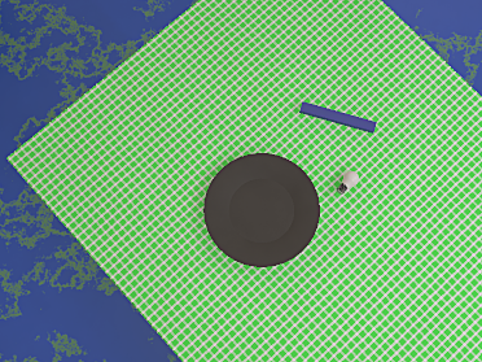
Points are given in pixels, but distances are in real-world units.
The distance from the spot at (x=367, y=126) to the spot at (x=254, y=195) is 21.7 cm.
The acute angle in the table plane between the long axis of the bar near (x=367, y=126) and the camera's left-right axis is 17 deg.
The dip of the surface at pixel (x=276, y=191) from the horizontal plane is 1 deg.
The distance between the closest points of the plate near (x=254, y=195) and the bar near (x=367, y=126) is 8.6 cm.
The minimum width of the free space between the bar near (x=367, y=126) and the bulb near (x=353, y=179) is 7.6 cm.
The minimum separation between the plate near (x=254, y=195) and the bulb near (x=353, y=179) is 3.1 cm.
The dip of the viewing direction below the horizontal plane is 76 deg.
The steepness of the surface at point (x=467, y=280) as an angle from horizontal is 0 deg.
